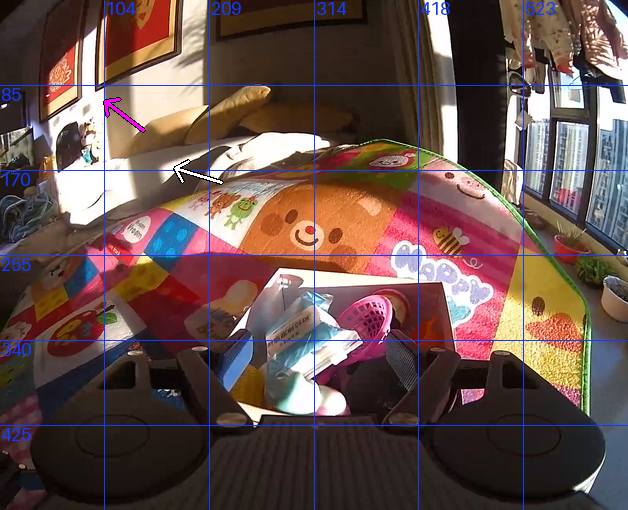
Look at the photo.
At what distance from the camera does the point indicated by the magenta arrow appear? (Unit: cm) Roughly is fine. about 122 cm
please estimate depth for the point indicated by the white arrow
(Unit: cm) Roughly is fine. about 111 cm
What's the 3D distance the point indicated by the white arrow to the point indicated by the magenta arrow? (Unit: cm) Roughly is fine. about 90 cm
